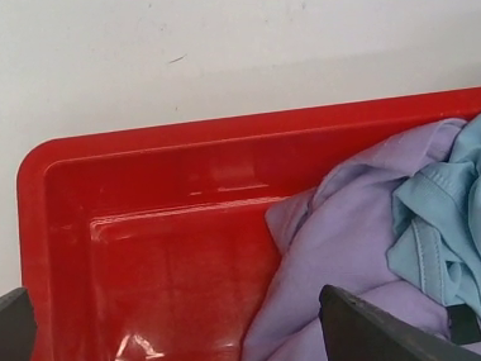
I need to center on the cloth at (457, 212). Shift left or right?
Right
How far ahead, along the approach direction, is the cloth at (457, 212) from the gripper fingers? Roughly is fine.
Approximately 0.09 m
